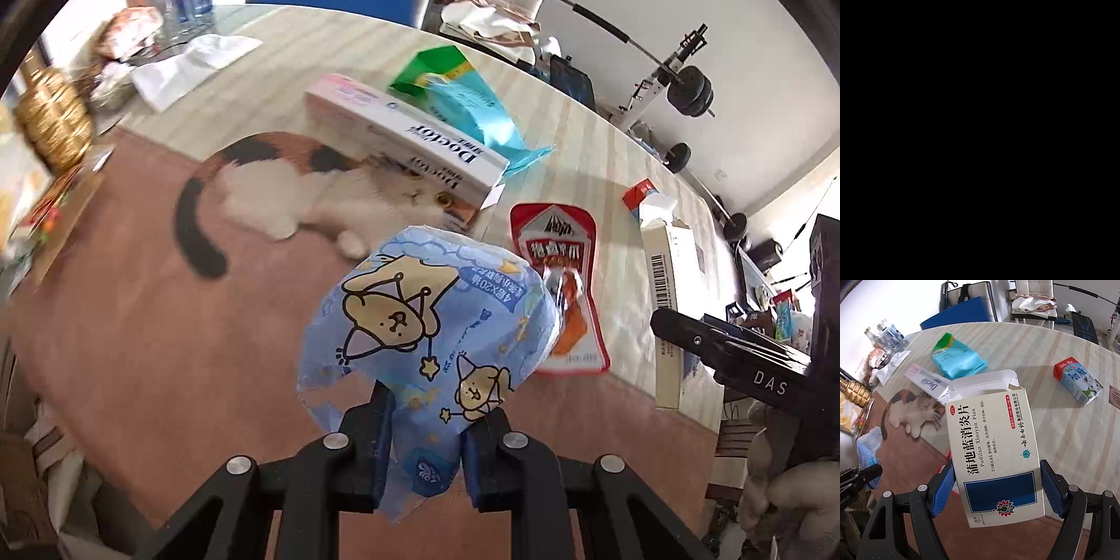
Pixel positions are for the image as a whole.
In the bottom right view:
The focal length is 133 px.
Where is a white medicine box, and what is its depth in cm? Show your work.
Pixel: (992, 435)
Edge pixels: (953, 464), (1038, 450)
Size in pixels = √((1038 − 953)² + (464 − 450)²) = 86 px
Actual size ≈ 7.0 cm
Depth = focal length × actual size / size in pixels = 133 × 7.0 / 86 = 10.8 cm
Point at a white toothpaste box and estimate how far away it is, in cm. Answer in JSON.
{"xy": [927, 381], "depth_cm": 25.7}
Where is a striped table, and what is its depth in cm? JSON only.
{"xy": [1074, 442], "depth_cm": 18.9}
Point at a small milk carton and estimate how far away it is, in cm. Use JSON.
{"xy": [1078, 381], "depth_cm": 18.5}
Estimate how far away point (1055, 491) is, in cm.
7.3
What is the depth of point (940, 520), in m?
0.189
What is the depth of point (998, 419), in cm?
10.6
